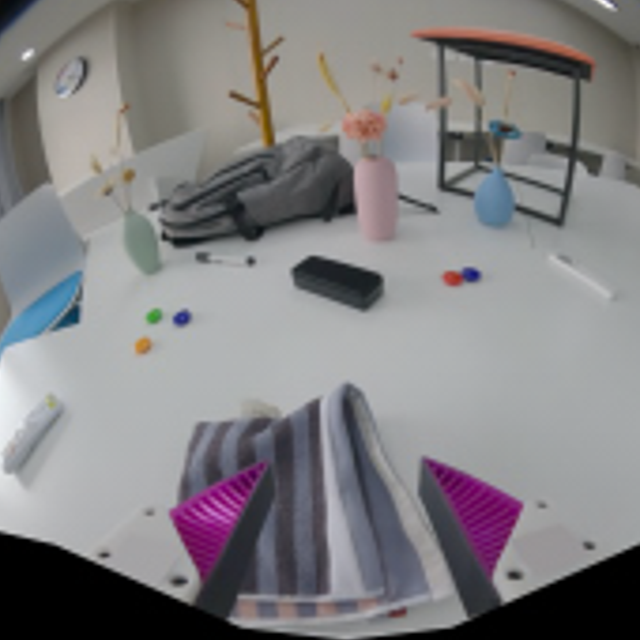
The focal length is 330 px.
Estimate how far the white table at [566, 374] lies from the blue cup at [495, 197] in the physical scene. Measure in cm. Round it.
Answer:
42 cm
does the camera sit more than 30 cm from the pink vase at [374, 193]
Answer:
yes
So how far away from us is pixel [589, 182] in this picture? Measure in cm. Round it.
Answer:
97 cm
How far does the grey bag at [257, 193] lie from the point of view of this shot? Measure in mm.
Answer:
631 mm
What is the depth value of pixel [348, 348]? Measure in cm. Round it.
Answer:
39 cm
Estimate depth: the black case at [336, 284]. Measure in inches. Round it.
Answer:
17 in
